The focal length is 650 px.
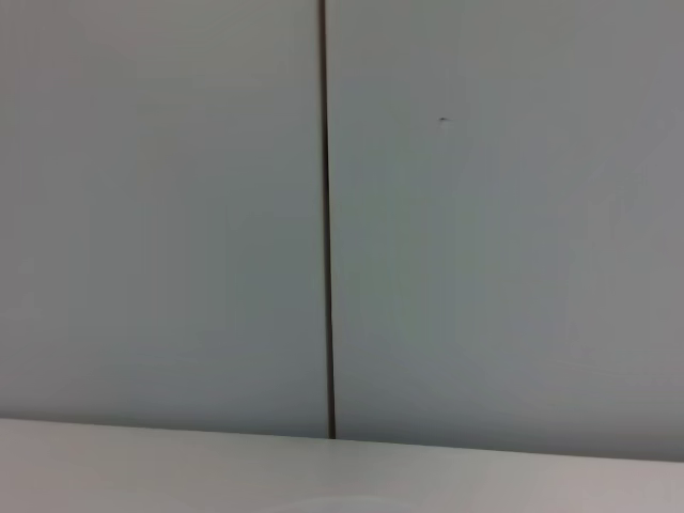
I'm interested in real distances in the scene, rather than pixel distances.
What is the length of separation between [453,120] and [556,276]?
0.402 feet

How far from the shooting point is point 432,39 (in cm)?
39.4

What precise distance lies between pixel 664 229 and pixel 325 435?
26.9 centimetres

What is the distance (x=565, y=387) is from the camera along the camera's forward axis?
17.61 inches

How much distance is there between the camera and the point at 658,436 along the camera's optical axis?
0.450m

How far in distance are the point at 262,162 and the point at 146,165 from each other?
78 mm

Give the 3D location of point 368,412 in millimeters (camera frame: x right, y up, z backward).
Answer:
(14, -111, -468)

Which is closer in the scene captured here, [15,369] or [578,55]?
[578,55]

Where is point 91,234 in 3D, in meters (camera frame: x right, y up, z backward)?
(-0.179, 0.016, -0.452)

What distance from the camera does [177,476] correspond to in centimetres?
39.6

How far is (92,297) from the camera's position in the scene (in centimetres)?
46.6

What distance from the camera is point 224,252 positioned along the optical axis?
0.446m

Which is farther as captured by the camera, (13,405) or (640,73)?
(13,405)

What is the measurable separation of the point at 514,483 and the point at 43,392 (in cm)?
34.9

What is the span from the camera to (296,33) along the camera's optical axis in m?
0.401

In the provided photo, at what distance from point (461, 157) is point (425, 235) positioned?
55 mm

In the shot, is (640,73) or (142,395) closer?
(640,73)

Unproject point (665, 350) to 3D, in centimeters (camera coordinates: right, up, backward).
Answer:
(20.9, -6.1, -43.3)

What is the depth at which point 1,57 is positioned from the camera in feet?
1.378

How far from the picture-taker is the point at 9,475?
0.407 metres

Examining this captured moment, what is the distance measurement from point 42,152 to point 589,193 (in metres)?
0.359
